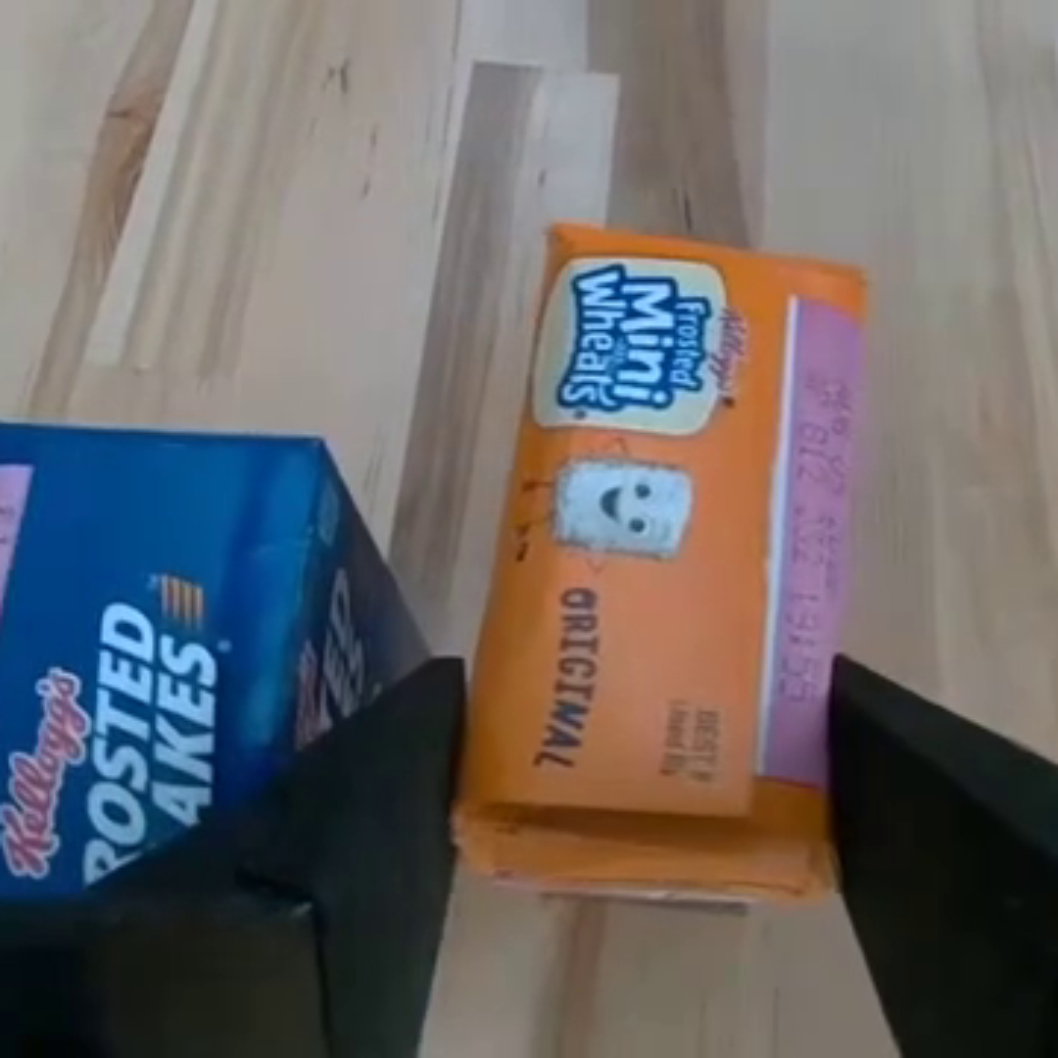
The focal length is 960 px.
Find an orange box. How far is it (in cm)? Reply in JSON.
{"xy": [662, 559], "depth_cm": 9.6}
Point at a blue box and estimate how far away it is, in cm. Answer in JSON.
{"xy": [130, 706], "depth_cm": 9.3}
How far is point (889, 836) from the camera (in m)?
0.08
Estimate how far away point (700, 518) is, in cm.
9.7
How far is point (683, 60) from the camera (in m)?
0.29
